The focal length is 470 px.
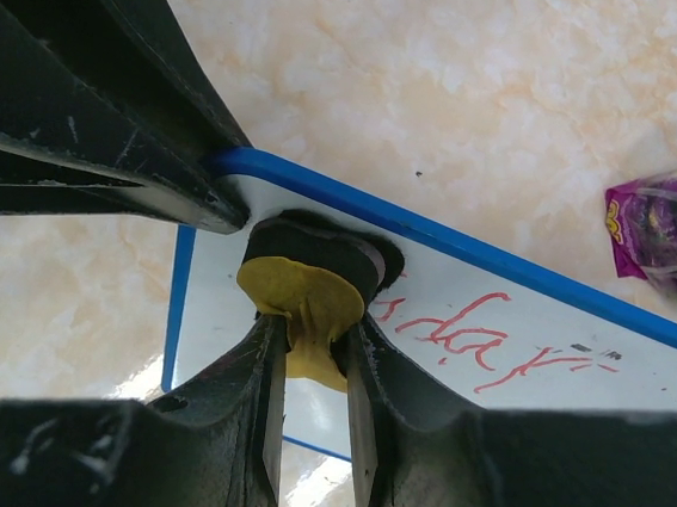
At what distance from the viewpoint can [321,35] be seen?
335mm

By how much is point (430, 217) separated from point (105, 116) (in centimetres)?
28.2

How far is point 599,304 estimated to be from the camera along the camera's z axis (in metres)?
0.130

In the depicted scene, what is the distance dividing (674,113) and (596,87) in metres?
0.073

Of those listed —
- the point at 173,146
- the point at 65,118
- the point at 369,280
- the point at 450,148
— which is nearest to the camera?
the point at 65,118

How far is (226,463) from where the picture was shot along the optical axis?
0.207 feet

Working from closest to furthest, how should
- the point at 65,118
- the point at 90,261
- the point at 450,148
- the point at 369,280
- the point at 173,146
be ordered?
1. the point at 65,118
2. the point at 173,146
3. the point at 369,280
4. the point at 90,261
5. the point at 450,148

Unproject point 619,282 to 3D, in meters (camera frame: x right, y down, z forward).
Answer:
(0.216, 0.022, 0.361)

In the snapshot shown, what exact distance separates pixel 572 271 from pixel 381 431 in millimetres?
330

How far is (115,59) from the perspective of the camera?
0.288ft

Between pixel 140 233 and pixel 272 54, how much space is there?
0.506 feet

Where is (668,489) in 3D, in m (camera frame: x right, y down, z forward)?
(0.022, 0.016, 0.031)

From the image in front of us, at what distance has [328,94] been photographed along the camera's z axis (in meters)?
0.332

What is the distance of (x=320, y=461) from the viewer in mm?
307

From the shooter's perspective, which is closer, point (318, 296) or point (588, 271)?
point (318, 296)

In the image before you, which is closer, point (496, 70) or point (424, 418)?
point (424, 418)

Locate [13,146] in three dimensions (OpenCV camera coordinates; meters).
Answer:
(-0.044, -0.015, 0.062)

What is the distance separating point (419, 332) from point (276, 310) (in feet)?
0.180

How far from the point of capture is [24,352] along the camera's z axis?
0.281 meters

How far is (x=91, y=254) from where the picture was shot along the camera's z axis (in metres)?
0.293

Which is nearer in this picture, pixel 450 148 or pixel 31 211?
pixel 31 211

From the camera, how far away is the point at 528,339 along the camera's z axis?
149 millimetres

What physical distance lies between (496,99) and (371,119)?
0.100 metres
